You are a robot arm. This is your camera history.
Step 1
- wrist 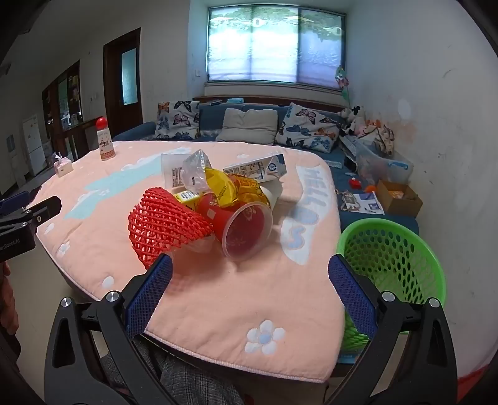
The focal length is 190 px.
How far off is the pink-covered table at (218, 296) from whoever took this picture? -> From the lens, the pink-covered table at (218, 296) is about 9 inches away.
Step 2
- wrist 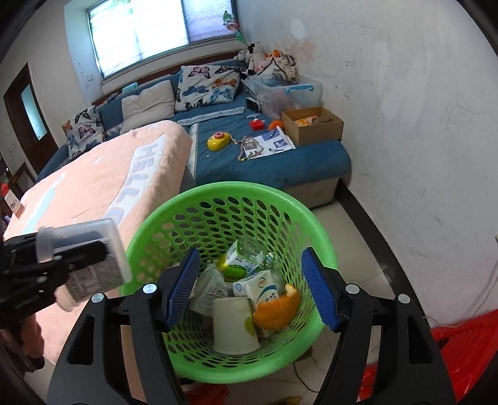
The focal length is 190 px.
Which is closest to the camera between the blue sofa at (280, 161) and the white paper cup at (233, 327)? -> For the blue sofa at (280, 161) versus the white paper cup at (233, 327), closer to the camera is the white paper cup.
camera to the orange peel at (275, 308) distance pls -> Along the camera's viewing axis, the orange peel at (275, 308) is 9 inches out.
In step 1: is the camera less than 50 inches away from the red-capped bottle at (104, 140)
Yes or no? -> yes
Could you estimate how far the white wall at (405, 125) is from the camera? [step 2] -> From where the picture was taken, the white wall at (405, 125) is about 18 inches away.
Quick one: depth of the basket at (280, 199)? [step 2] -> The camera's distance to the basket at (280, 199) comes out to 10 inches.
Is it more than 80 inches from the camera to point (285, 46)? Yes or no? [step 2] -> no
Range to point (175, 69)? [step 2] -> Looking through the camera, point (175, 69) is about 65 inches away.
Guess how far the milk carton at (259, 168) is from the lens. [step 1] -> The z-distance from the camera to the milk carton at (259, 168) is 13 inches.
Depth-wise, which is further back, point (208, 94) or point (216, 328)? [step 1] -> Given point (208, 94) and point (216, 328), the farther one from the lens is point (208, 94).
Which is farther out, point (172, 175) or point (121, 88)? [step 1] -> Between point (172, 175) and point (121, 88), the more distant from the lens is point (121, 88).
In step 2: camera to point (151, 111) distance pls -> The depth of point (151, 111) is 59 inches.
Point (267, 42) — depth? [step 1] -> From where the picture was taken, point (267, 42) is about 81 inches away.
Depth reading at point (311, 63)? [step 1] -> Judging by eye, point (311, 63) is 84 inches from the camera.
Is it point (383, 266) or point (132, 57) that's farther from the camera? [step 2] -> Of point (383, 266) and point (132, 57), the one farther from the camera is point (132, 57).
